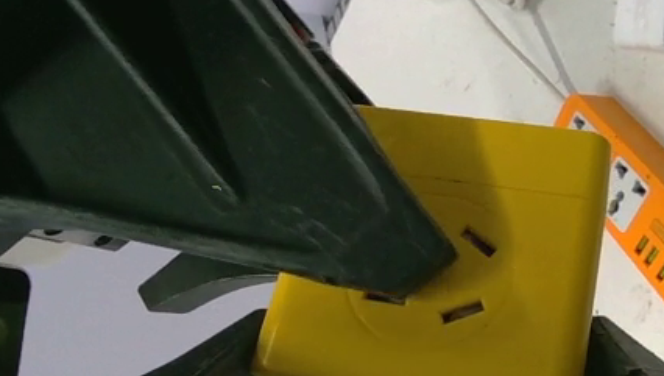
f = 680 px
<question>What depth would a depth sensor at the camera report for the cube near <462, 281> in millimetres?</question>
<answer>118 mm</answer>
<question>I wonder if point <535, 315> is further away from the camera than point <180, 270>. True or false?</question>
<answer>false</answer>
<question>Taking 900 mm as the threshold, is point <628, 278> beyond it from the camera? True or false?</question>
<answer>false</answer>
